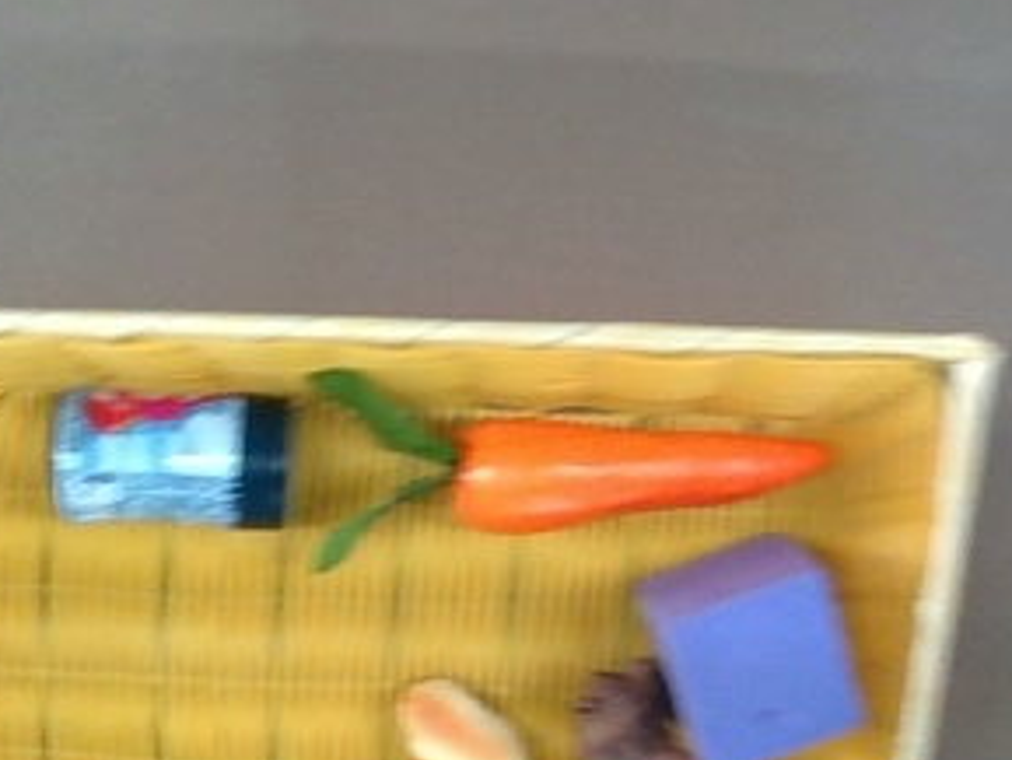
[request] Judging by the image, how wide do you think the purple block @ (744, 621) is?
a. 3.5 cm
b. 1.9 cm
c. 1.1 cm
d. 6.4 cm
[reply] d
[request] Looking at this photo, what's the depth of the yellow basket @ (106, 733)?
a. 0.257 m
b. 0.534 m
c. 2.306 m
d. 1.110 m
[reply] b
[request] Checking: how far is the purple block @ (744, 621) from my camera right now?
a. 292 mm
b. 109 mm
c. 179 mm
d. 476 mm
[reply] d
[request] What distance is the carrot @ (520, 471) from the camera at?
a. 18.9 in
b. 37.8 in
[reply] a
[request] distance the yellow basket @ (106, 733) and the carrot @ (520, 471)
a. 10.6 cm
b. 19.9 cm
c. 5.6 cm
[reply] b
